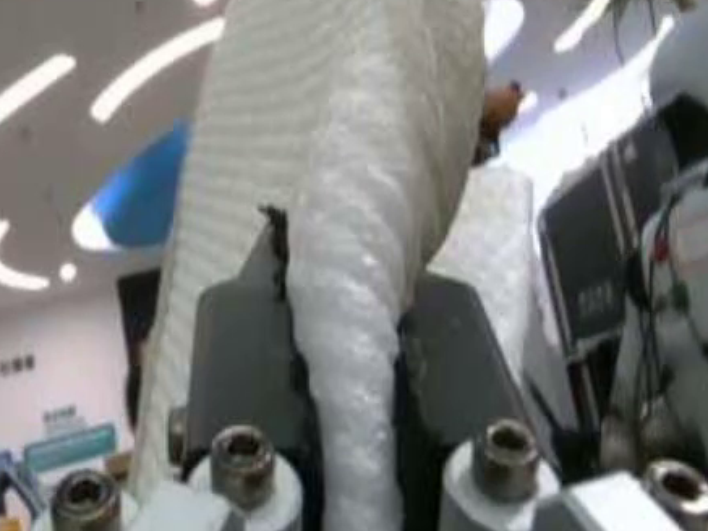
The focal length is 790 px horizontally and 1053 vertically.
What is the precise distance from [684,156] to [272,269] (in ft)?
4.924

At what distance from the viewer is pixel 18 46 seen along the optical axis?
13.393 ft

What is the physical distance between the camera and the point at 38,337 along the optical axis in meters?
5.825

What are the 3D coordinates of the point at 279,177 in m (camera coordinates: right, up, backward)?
(-0.015, 0.013, -0.153)

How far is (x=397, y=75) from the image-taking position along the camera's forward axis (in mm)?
134

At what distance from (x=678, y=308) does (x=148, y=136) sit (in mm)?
4376

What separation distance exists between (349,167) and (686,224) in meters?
1.413

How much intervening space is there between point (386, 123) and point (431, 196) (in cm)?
1.1

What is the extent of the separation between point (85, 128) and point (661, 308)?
13.812ft

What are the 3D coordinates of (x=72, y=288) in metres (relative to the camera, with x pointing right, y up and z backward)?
(-2.214, -0.137, -5.970)

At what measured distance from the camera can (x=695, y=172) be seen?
1.440 metres

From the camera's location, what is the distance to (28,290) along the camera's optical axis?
19.353ft

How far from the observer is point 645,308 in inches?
59.51

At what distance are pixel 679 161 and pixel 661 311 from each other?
8.26 inches

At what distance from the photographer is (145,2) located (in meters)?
4.184

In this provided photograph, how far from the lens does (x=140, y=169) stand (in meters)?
5.535

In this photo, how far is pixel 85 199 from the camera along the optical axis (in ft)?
18.445

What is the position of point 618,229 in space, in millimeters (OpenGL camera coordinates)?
(1080, 113, -3456)
